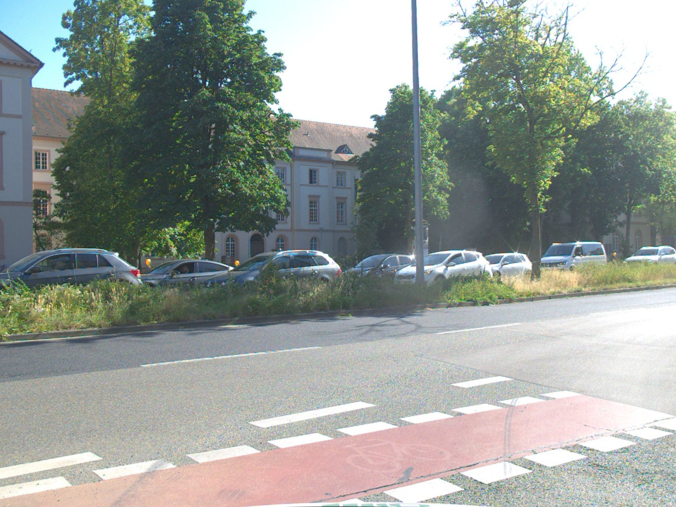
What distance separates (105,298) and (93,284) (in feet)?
1.68

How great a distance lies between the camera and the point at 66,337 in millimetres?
12232

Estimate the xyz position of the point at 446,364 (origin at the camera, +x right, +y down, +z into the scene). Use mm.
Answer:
(1554, 1515, 9799)

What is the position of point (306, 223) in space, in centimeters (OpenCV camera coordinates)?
(-365, -329, 7922)

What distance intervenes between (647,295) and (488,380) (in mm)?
17616

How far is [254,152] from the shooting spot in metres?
38.6

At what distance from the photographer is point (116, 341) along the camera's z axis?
12.0 meters

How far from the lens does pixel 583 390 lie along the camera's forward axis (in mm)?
8011

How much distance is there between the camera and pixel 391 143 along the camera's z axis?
1734 inches

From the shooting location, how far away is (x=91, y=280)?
617 inches

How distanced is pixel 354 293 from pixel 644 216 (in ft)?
220

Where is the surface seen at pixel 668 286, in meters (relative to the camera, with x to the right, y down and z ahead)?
(13.61, 1.30, 28.11)

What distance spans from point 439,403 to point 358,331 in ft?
20.6

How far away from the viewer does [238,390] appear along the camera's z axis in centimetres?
778

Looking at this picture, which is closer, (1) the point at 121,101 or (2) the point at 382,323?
(2) the point at 382,323

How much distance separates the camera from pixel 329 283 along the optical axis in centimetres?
1876

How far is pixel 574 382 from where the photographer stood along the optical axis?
332 inches

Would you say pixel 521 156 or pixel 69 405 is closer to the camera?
pixel 69 405

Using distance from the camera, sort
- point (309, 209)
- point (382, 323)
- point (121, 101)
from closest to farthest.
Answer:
point (382, 323) → point (121, 101) → point (309, 209)

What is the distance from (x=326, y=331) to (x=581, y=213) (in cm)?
6193

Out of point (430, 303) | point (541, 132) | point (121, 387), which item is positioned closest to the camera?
point (121, 387)

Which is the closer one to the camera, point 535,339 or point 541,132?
point 535,339

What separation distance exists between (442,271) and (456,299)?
4.16 m
